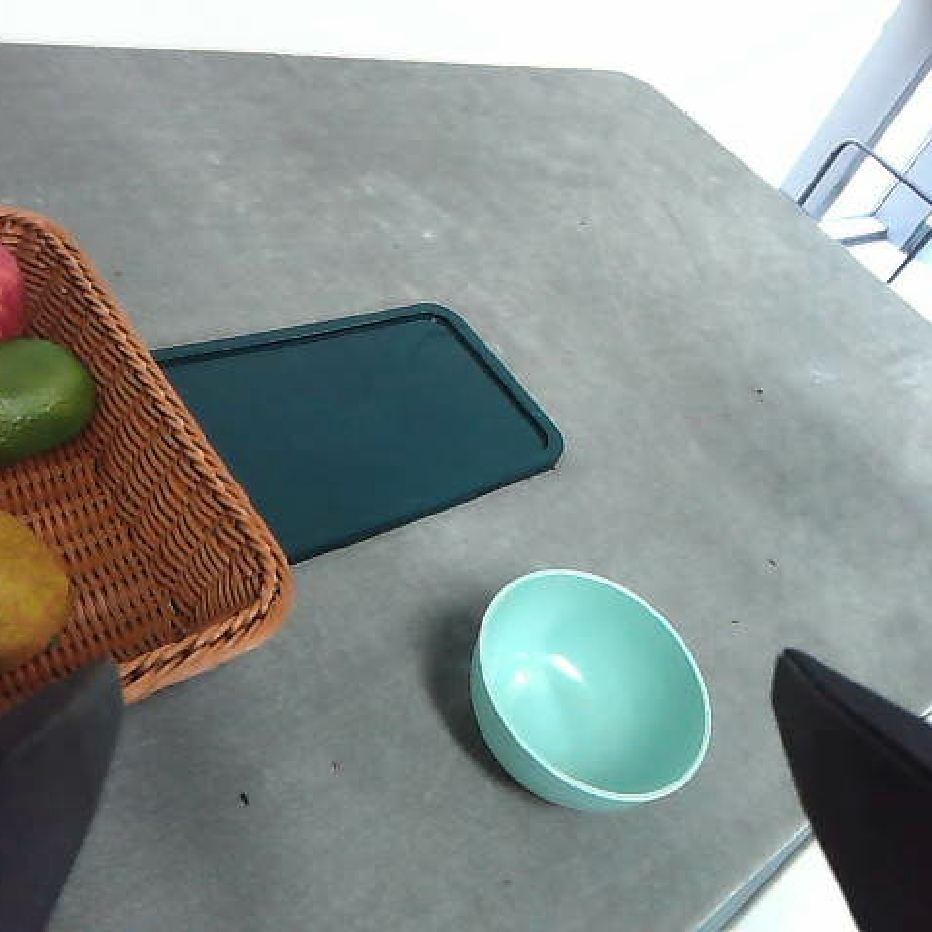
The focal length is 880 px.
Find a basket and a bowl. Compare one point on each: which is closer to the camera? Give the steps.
Basket: at (179, 573), depth ≈ 41.3 cm
Bowl: at (589, 698), depth ≈ 47.6 cm
Comparison: 41.3 < 47.6
Closer: basket
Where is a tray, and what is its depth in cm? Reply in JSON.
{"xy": [356, 426], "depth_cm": 55.0}
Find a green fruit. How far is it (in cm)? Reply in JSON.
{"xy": [12, 399], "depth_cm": 40.2}
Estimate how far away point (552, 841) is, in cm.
41.7
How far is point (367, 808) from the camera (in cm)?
39.6
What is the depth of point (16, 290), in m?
0.43
